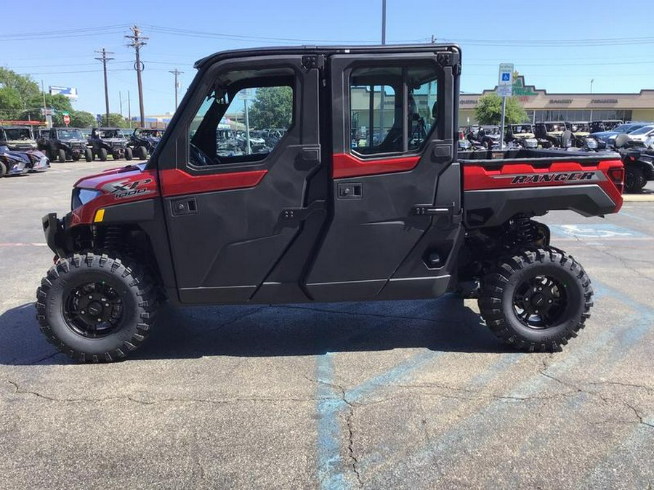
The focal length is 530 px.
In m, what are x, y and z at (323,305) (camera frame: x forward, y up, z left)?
(5.38, -0.63, 0.04)

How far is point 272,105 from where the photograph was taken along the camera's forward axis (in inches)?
147

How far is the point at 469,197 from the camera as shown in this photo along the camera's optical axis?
12.5 feet

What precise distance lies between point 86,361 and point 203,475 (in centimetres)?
178

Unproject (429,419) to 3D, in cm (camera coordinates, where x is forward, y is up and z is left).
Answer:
(316, -105, -61)

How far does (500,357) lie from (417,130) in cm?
186

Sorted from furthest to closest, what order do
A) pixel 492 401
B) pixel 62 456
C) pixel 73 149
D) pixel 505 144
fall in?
pixel 73 149
pixel 505 144
pixel 492 401
pixel 62 456

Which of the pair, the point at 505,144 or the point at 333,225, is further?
the point at 505,144

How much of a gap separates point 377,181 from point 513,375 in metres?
1.68

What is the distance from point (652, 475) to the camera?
2.60 m

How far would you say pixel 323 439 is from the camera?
9.71 ft

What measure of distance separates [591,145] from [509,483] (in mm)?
14539

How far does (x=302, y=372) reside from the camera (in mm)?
3826

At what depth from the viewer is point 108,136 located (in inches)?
1233

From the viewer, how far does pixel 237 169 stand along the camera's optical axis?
363 centimetres

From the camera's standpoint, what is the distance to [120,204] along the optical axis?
146 inches

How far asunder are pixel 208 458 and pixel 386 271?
1.79m

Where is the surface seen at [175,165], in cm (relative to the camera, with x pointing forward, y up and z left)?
(364, 55, 105)

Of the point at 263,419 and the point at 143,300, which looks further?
the point at 143,300

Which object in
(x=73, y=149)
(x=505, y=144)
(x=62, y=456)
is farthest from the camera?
(x=73, y=149)

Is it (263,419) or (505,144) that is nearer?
(263,419)

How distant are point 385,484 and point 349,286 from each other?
5.11 ft

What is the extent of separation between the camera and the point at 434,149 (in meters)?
3.65
